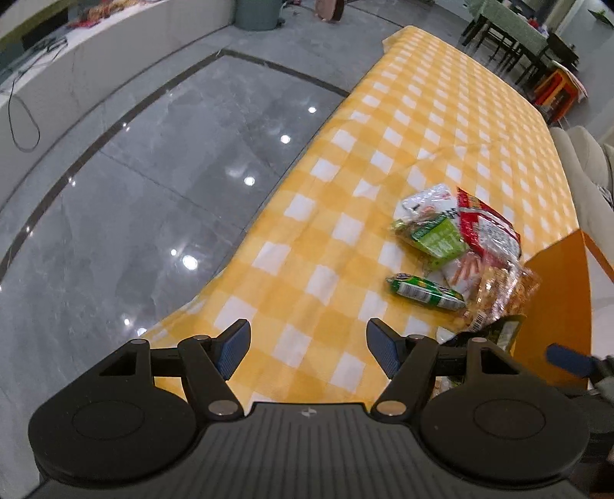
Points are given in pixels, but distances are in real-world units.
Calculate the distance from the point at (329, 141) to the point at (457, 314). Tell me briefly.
Just about 9.8 in.
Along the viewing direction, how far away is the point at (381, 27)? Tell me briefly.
Its depth is about 64.3 in.
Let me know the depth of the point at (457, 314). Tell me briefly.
Approximately 10.4 in.
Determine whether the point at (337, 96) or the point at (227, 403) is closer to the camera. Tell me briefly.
Closer: the point at (227, 403)
